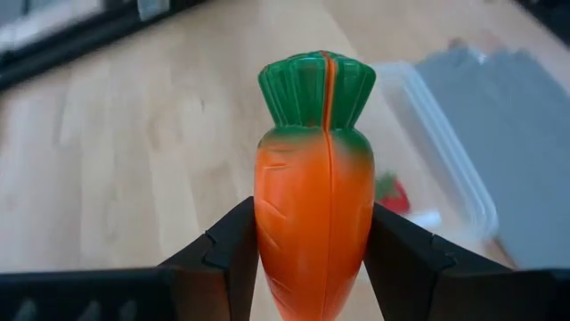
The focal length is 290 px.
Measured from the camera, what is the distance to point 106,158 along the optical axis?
363 millimetres

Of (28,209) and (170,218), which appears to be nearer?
(170,218)

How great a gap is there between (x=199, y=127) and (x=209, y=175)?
0.07m

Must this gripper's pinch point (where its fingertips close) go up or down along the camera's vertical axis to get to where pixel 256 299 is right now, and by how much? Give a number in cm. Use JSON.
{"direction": "down", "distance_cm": 10.3}

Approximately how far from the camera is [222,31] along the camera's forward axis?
0.41 metres

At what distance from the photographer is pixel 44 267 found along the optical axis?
31.7 cm

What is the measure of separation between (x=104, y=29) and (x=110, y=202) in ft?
0.95

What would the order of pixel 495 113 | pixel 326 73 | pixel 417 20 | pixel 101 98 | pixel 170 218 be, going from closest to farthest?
1. pixel 326 73
2. pixel 495 113
3. pixel 170 218
4. pixel 417 20
5. pixel 101 98

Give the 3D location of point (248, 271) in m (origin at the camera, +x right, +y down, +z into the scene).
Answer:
(-0.011, 0.031, 0.082)

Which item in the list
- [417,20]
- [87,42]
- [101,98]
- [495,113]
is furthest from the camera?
[87,42]

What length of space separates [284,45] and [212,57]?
4.00 inches

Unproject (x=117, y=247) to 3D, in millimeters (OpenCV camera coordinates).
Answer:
(-184, 91, 308)

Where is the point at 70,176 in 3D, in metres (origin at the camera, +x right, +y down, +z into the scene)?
(-0.276, 0.016, 0.363)

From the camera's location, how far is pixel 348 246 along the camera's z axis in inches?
3.47

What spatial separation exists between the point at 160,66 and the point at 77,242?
0.822 ft

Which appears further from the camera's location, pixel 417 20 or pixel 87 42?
pixel 87 42

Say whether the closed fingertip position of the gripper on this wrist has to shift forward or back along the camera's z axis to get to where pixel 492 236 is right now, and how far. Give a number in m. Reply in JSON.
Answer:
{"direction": "forward", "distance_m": 0.126}

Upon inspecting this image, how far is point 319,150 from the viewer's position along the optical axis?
0.280ft

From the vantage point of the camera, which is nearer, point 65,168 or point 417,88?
point 417,88

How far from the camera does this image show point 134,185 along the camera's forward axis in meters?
0.34

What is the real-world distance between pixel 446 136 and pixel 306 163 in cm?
23.8

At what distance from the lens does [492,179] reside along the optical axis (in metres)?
0.25

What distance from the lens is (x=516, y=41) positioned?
1.005ft

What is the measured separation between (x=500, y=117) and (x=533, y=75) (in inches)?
2.22

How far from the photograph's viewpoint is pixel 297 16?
1.291 ft

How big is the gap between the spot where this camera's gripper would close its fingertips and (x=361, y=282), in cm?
17.1

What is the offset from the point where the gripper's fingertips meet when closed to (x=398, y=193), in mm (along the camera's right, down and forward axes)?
(87, 8, 141)
